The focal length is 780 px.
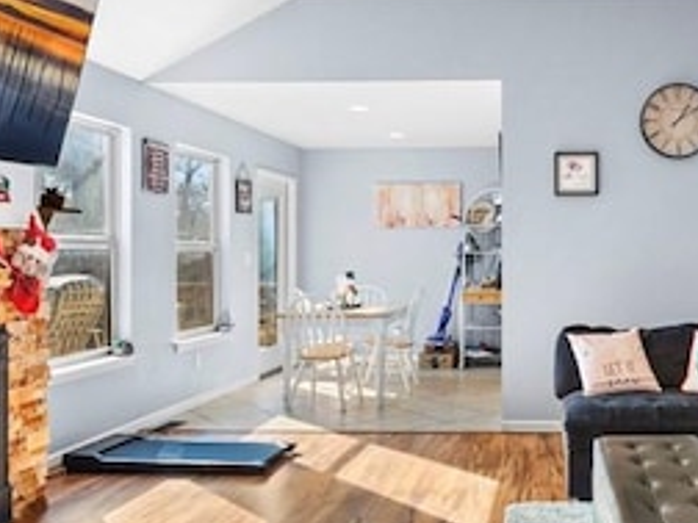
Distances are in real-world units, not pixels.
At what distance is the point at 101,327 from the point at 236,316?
1725 millimetres

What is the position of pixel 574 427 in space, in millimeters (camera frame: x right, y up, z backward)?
(1096, -802, -3618)

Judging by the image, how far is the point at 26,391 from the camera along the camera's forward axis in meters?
4.18

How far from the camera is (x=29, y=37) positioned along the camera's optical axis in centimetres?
369

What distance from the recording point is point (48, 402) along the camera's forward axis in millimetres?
4688

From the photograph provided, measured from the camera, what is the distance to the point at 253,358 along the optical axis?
7342 millimetres

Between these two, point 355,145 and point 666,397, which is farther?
point 355,145

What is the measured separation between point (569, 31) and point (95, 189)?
3.16 meters

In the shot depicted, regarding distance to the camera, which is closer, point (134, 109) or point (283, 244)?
point (134, 109)

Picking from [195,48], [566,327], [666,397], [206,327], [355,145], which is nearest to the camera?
[666,397]

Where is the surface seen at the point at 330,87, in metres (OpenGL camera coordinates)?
(-0.07, 1.17, -5.35)

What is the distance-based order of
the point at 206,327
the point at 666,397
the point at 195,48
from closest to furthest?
the point at 666,397, the point at 195,48, the point at 206,327

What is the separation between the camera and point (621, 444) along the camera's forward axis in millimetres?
2933

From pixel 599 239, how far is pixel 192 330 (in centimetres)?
333

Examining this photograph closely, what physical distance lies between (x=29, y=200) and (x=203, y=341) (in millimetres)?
2103

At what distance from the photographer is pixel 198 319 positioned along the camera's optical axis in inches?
261

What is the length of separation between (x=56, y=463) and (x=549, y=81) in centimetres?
363

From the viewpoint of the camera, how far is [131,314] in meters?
5.45

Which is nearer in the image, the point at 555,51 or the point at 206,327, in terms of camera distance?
the point at 555,51

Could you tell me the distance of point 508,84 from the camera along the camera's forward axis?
16.1 ft

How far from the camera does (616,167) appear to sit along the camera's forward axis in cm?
473

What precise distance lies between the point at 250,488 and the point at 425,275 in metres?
4.54

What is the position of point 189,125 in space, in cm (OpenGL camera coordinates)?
(-110, 101, -617)
